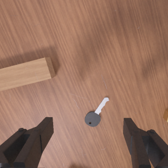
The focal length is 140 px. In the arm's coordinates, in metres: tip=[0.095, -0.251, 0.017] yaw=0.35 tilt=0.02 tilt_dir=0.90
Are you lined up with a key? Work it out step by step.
Key: pixel (95, 114)
Going straight down, the gripper lands at: (89, 105)
Error right in the picture ~ 0.009 m
Error up in the picture ~ -0.016 m
Picture right, in the arm's axes = (cos(yaw), sin(yaw)) = (cos(0.35), sin(0.35)) = (0.939, 0.343)
Picture up, in the arm's axes = (-sin(yaw), cos(yaw)) = (-0.343, 0.939)
Move = error right * picture right + error up * picture up = 0.009 * (0.939, 0.343) + (-0.016) * (-0.343, 0.939) = (0.014, -0.012) m
Goal = tip + move = (0.095, -0.251) + (0.014, -0.012) = (0.109, -0.263) m
Length of the move = sqrt(0.014**2 + (-0.012)**2) = 0.018 m
Lined up (within 0.02 m)? 0.018 < 0.02, so yes
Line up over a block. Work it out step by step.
Block: pixel (20, 75)
Going straight down, the gripper lands at: (89, 105)
Error right in the picture ~ -0.098 m
Error up in the picture ~ 0.055 m
Picture right, in the arm's axes = (cos(yaw), sin(yaw)) = (cos(0.35), sin(0.35)) = (0.939, 0.343)
Picture up, in the arm's axes = (-sin(yaw), cos(yaw)) = (-0.343, 0.939)
Move = error right * picture right + error up * picture up = -0.098 * (0.939, 0.343) + 0.055 * (-0.343, 0.939) = (-0.111, 0.018) m
Goal = tip + move = (0.095, -0.251) + (-0.111, 0.018) = (-0.016, -0.233) m
Length of the move = sqrt((-0.111)**2 + 0.018**2) = 0.112 m
Already lined up (within 0.02 m)? 0.112 >= 0.02, so no
